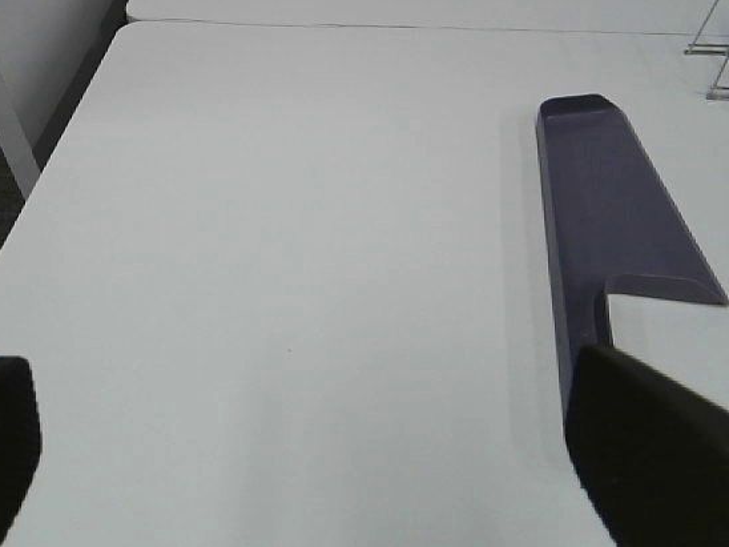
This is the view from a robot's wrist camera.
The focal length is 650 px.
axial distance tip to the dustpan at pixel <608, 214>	13.8 in
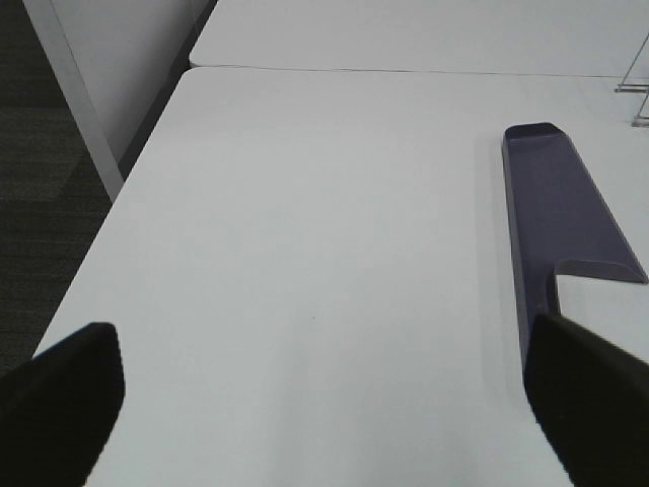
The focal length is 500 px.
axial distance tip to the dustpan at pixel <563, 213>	13.9 in
